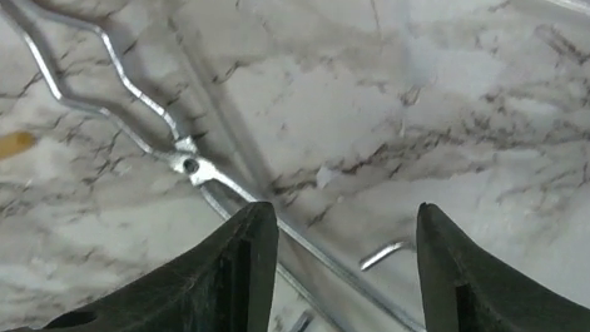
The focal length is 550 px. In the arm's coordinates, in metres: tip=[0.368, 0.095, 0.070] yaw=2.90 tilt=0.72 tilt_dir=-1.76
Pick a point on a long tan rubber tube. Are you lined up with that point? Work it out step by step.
Long tan rubber tube: at (8, 145)
Spot straight below the gripper: (357, 173)
Gap right in the image ≈ -0.136 m
Gap up in the image ≈ 0.011 m
Image right, in the arm's axes = (cos(yaw), sin(yaw)) = (cos(2.90), sin(2.90)) = (-0.971, 0.239)
Image up, in the arm's axes = (-sin(yaw), cos(yaw)) = (-0.239, -0.971)
Move = gap right × image right + gap up × image up = -0.136 × (-0.971, 0.239) + 0.011 × (-0.239, -0.971) = (0.129, -0.043) m
Goal = tip + move = (0.368, 0.095) + (0.129, -0.043) = (0.497, 0.052) m
Length of the move = √(0.129² + (-0.043)²) = 0.136 m
Lined up (within 0.02 m)? 0.136 ≥ 0.02, so no
